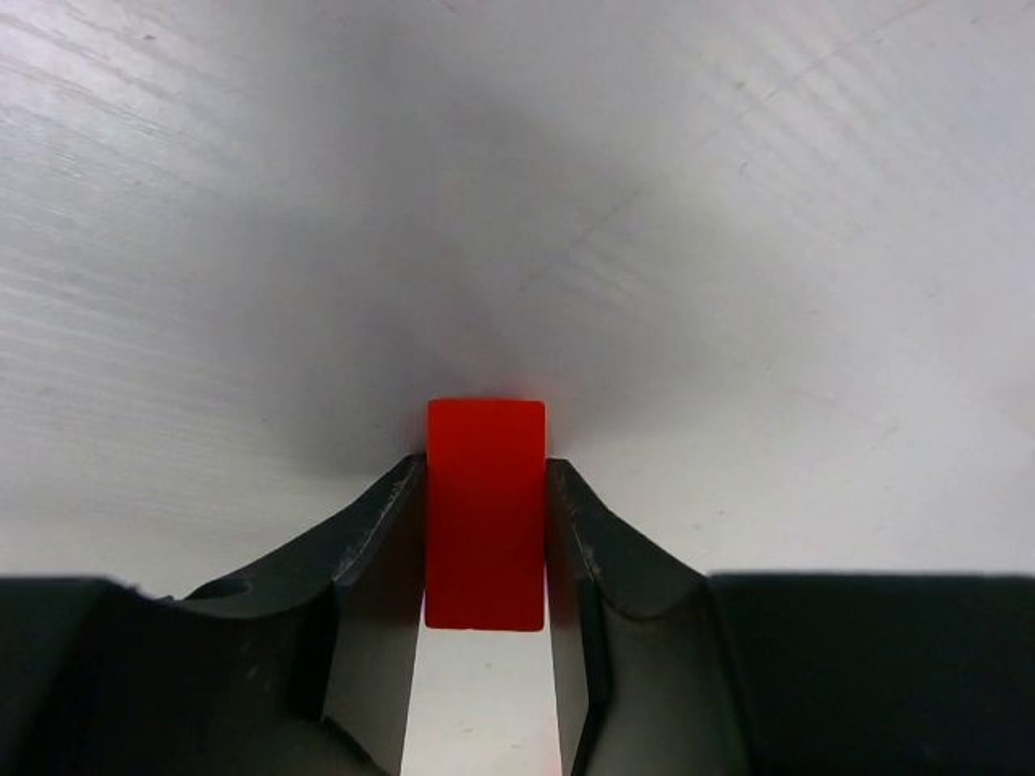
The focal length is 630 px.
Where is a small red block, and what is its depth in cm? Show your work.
Pixel: (487, 443)
Edge pixels: (484, 629), (487, 400)
Apparent span = √((487 − 484)² + (629 − 400)²) = 229 px
Physical span ≈ 5.0 cm
Depth = focal length × physical span / apparent span = 630 × 5.0 / 229 = 13.8 cm
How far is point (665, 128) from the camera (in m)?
0.106
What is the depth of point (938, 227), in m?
0.133
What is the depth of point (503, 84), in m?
0.096
